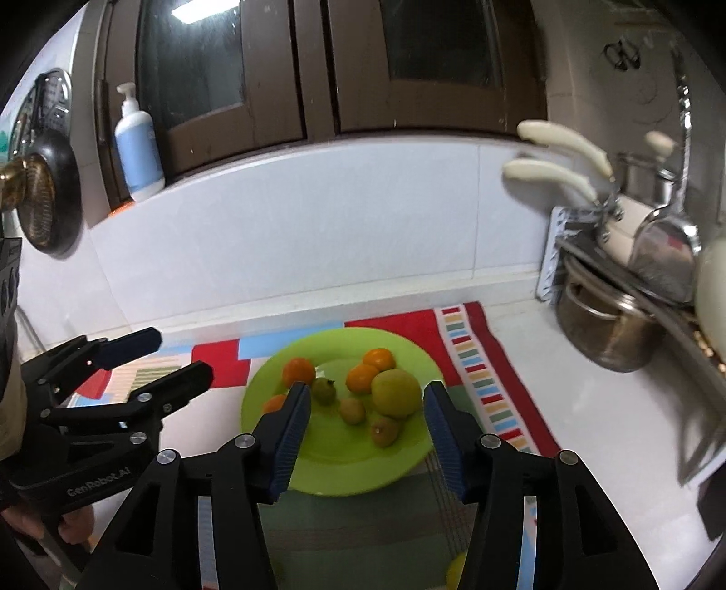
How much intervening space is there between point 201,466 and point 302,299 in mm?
329

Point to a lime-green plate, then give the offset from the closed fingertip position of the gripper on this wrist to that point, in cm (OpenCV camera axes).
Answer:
(336,472), offset (-2.8, 10.6, 8.8)

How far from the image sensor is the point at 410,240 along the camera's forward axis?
14.19 inches

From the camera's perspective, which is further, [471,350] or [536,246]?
[536,246]

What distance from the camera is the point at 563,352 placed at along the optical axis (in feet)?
1.031

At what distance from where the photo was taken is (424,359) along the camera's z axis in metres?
0.312

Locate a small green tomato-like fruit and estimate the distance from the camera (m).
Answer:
(325, 390), 0.282 m

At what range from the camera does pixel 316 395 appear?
0.283m

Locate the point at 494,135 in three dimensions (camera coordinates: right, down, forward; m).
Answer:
(0.199, -0.274, 0.339)

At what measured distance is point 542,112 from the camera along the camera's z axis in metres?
0.312

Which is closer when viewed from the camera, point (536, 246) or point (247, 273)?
point (247, 273)

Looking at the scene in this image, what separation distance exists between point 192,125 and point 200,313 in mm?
289

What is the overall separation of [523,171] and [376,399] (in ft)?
1.043

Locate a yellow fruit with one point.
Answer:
[456,572]

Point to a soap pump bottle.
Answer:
[139, 150]

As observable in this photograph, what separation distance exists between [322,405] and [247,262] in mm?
208

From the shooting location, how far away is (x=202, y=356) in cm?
36.3

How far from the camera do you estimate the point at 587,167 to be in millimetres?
286

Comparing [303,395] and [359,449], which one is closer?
[303,395]

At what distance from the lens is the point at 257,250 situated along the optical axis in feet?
1.110

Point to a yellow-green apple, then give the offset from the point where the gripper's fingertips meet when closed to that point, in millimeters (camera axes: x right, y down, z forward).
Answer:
(396, 391), offset (26, 37, 121)

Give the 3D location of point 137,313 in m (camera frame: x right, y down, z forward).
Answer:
(-0.389, 0.003, 0.357)
